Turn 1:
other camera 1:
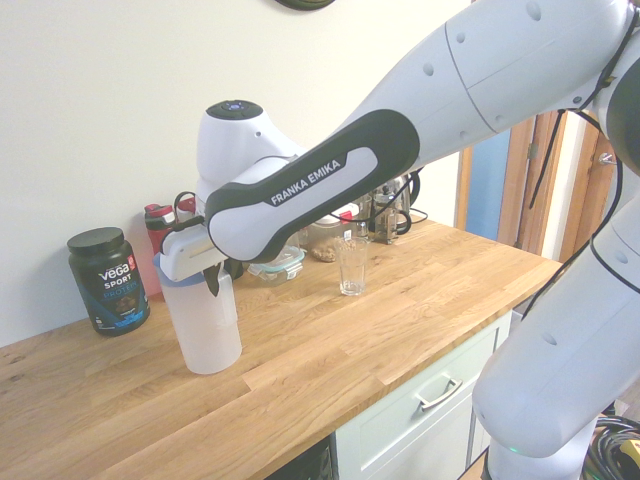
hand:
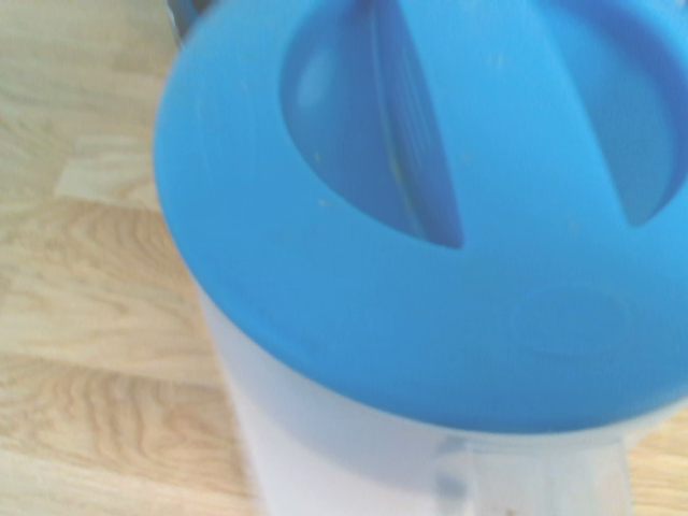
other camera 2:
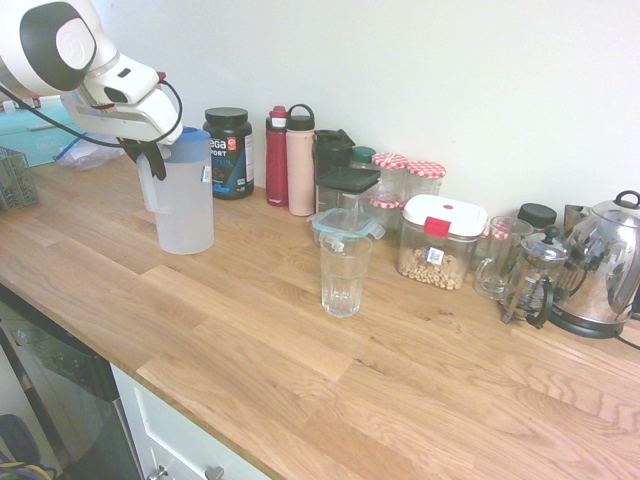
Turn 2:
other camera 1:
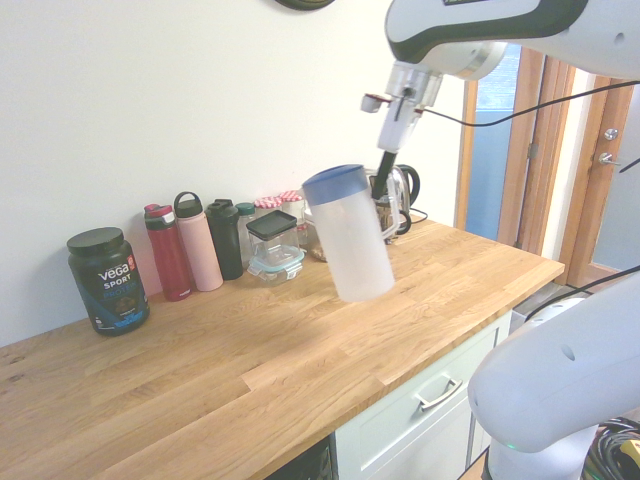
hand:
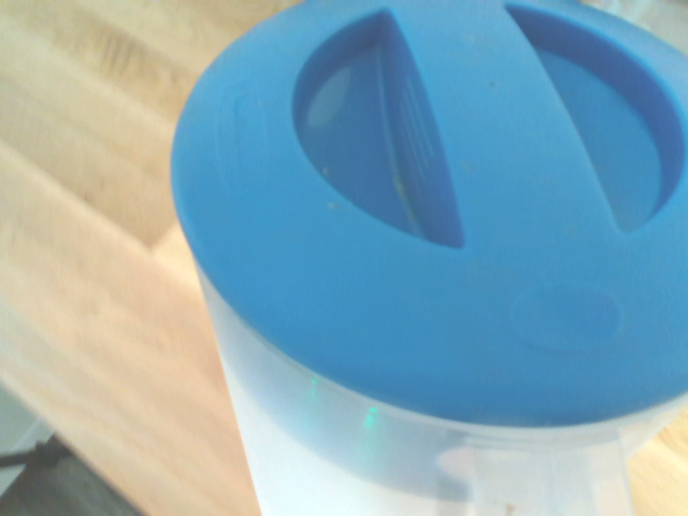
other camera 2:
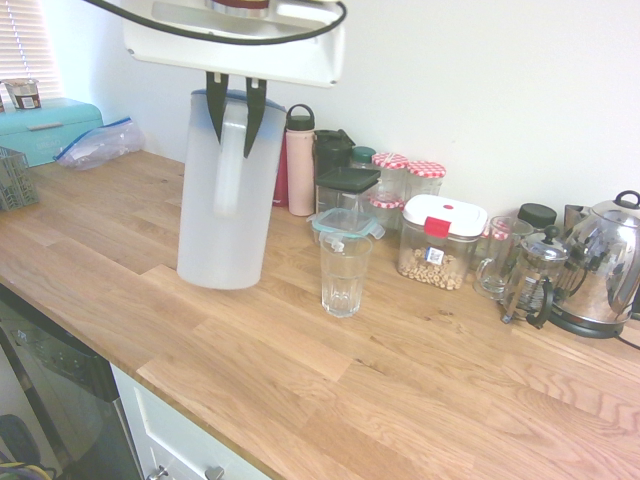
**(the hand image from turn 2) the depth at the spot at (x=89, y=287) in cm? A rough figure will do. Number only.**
52

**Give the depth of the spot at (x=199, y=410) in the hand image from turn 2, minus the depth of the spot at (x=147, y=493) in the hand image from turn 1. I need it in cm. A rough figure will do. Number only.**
16

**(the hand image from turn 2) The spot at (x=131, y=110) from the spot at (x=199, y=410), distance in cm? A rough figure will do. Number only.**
27

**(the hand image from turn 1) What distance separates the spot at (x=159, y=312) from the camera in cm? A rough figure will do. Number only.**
36

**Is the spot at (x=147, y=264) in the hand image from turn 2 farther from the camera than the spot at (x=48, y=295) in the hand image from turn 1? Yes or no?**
Yes

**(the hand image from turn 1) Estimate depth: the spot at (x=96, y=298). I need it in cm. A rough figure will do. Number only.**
36

